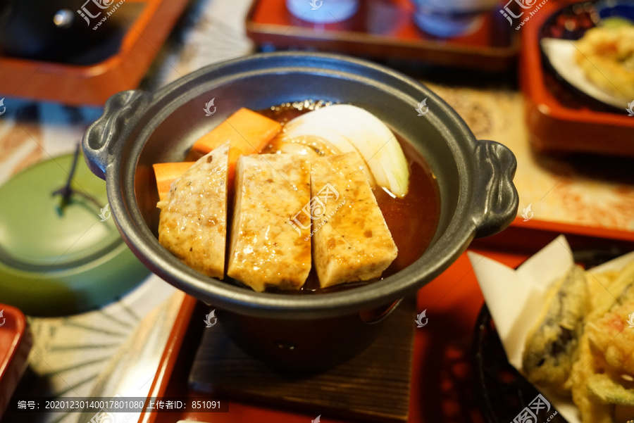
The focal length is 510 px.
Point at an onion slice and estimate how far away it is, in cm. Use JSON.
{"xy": [357, 139], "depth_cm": 26.1}
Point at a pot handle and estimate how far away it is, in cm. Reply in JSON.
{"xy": [494, 188], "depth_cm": 21.0}
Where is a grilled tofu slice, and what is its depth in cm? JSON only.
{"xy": [270, 222], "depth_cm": 21.4}
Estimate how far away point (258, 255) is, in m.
0.206
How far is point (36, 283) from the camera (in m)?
0.298
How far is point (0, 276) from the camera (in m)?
0.299
